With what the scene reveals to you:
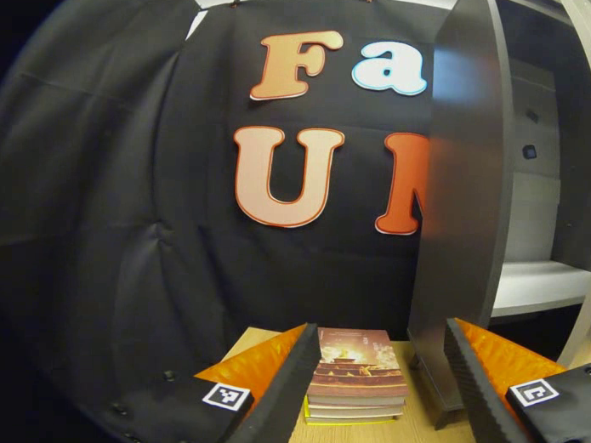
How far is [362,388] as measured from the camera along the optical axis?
1.239 feet

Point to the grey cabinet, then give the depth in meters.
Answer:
(461,217), 0.345 meters

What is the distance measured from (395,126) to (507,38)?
1.356ft

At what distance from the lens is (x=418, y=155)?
25.14 inches

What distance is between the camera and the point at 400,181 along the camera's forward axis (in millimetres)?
660

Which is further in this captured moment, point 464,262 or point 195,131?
point 195,131

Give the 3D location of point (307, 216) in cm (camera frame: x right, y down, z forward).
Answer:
(3.2, -1.5, 73.9)

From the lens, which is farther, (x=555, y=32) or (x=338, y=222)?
(x=338, y=222)

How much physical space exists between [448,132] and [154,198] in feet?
2.788

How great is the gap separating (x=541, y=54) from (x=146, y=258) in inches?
50.59

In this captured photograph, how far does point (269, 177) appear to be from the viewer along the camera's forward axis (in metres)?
0.758

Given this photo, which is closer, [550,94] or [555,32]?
[555,32]

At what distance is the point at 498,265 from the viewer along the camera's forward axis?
0.238 m

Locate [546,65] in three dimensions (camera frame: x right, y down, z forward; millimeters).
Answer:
(624, -481, 369)

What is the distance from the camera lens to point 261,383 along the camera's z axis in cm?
9.4

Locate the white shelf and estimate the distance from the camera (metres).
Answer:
(537, 287), 0.283 metres

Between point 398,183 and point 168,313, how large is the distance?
0.869 m

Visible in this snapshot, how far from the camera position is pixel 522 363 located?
0.227 ft

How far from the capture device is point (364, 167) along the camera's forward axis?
2.261 ft
